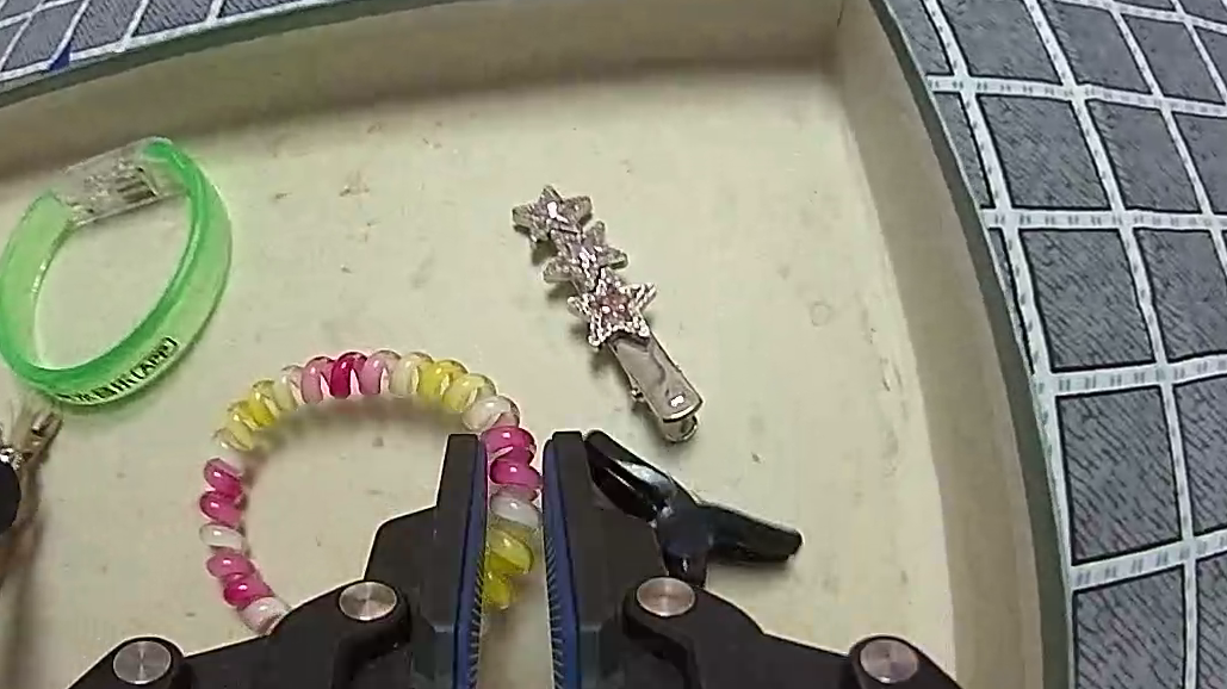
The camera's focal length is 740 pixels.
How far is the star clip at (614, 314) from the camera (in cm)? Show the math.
Real size ≈ 1.7 cm
Edge pixels: (585, 335), (653, 287)
Apparent size = √((653 − 585)² + (335 − 287)²) = 83 px
Distance = focal length × real size / apparent size = 740 × 1.7 / 83 = 15.2 cm
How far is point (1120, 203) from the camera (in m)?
0.142
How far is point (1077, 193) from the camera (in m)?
0.147
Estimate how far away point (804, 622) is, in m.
0.117
